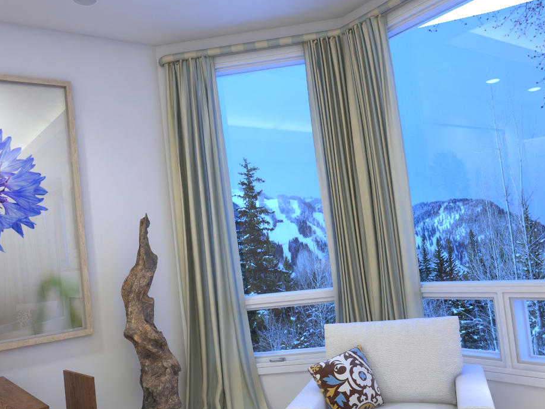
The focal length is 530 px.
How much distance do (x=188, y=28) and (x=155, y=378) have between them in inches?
82.1

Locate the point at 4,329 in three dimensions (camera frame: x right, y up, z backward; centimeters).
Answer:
(-139, -65, -271)

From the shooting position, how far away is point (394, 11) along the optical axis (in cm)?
303

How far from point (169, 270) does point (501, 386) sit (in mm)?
1986

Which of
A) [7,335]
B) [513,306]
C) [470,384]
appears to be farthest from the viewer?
[7,335]

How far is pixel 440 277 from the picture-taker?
2.94 meters

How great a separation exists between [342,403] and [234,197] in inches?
62.9

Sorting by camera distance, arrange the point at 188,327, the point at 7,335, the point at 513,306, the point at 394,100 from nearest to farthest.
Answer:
the point at 513,306 → the point at 7,335 → the point at 394,100 → the point at 188,327

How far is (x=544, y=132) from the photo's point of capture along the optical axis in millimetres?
2476

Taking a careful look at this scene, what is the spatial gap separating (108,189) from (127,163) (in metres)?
0.21

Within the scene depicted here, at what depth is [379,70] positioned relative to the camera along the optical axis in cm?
308

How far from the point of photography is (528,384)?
2.46 metres

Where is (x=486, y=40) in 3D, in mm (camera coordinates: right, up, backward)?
(1070, 818, -2692)

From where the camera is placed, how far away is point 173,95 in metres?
3.37

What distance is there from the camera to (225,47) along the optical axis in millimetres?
3347

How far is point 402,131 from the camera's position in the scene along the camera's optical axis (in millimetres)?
3115

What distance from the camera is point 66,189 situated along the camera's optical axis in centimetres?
300

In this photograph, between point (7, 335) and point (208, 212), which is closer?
point (7, 335)

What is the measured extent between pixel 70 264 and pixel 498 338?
2.31 meters

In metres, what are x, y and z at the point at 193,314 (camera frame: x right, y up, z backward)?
(-0.50, -0.70, -3.31)

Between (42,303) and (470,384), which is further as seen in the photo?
(42,303)

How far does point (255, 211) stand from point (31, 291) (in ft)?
4.58

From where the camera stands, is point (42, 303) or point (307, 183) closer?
point (42, 303)
